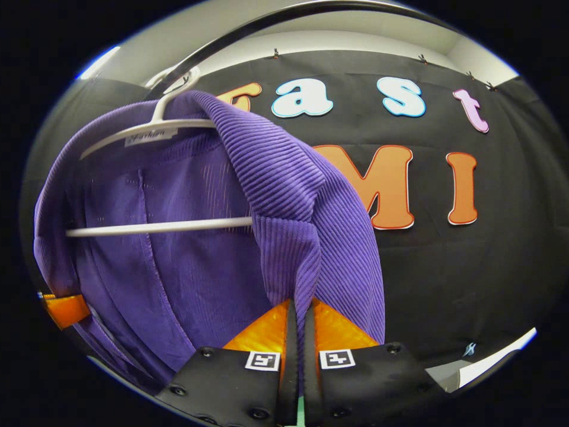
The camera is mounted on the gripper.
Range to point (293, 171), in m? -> Its depth is about 0.13 m.
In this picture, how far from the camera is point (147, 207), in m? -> About 0.15 m from the camera.
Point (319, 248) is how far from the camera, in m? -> Estimated at 0.13 m.
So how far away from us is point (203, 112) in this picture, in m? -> 0.14 m, roughly.
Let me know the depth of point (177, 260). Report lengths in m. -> Estimated at 0.16 m.
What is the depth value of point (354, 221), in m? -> Close to 0.17 m.
